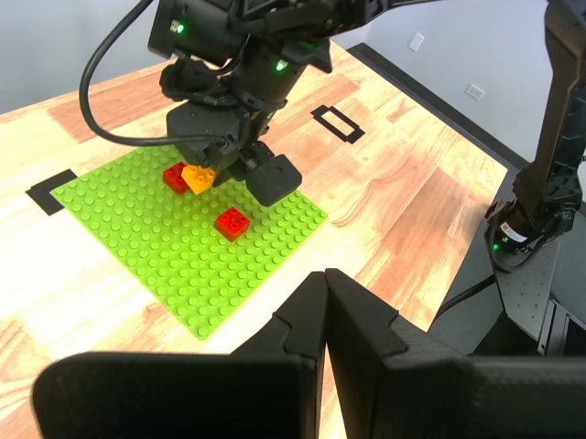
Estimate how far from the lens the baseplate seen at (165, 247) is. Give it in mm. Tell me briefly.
In this image, the depth of the baseplate seen at (165, 247) is roughly 423 mm.

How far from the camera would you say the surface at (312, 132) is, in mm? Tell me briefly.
In this image, the depth of the surface at (312, 132) is roughly 636 mm.

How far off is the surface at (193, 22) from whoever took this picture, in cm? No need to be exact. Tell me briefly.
In this image, the depth of the surface at (193, 22) is roughly 28 cm.

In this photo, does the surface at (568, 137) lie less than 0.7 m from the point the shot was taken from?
Yes

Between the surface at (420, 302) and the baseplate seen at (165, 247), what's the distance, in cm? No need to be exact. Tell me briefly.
The 3D distance between the surface at (420, 302) and the baseplate seen at (165, 247) comes to 34 cm.

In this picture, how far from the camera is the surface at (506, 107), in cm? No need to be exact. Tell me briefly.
The depth of the surface at (506, 107) is 241 cm.

